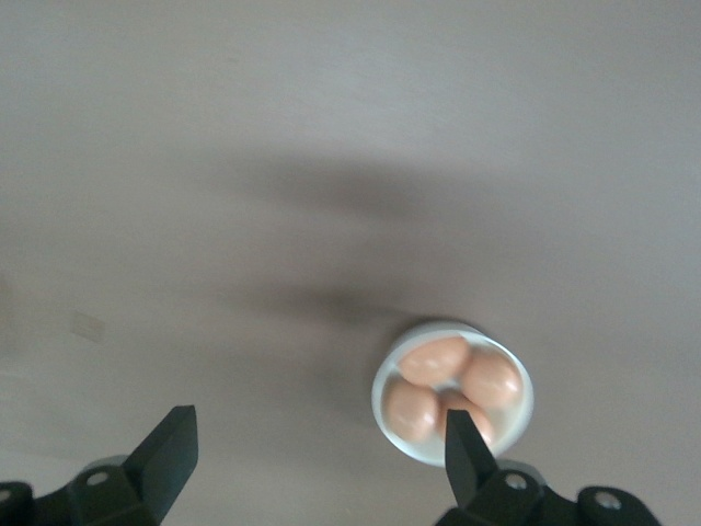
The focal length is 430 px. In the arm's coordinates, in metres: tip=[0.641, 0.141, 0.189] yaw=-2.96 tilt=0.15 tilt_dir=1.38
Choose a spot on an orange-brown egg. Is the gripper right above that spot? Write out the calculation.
Orange-brown egg: at (490, 382)
Going straight down, the gripper lands at: (350, 278)
Gap right in the image ≈ 0.107 m
Gap up in the image ≈ -0.070 m
Image right, in the arm's axes = (cos(yaw), sin(yaw)) = (cos(-2.96), sin(-2.96)) = (-0.984, -0.181)
Image up, in the arm's axes = (-sin(yaw), cos(yaw)) = (0.181, -0.984)
Move = gap right × image right + gap up × image up = 0.107 × (-0.984, -0.181) + (-0.070) × (0.181, -0.984) = (-0.118, 0.050) m
Goal = tip + move = (0.641, 0.141) + (-0.118, 0.050) = (0.523, 0.191) m
Distance to move = √((-0.118)² + 0.050²) = 0.128 m
Lined up (within 0.02 m)? 0.128 ≥ 0.02, so no
